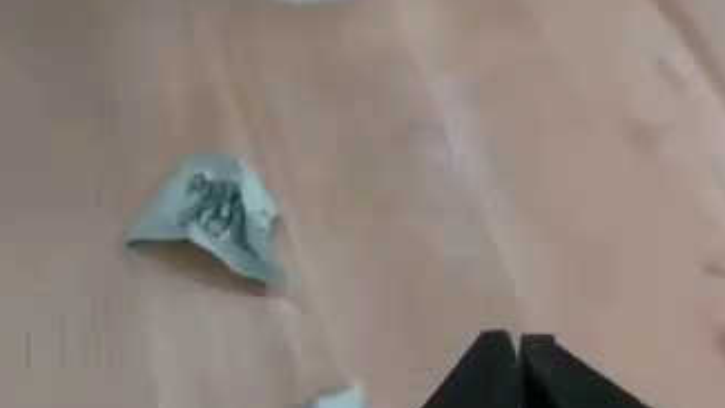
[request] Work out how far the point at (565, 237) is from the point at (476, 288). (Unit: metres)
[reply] 0.030 m
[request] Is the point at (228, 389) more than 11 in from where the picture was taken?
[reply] No
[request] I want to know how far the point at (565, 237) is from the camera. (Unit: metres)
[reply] 0.193 m
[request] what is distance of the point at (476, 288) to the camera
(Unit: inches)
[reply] 7.3 in
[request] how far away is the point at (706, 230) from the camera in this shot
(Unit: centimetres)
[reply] 19.1 cm
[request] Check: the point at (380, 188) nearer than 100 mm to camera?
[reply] No
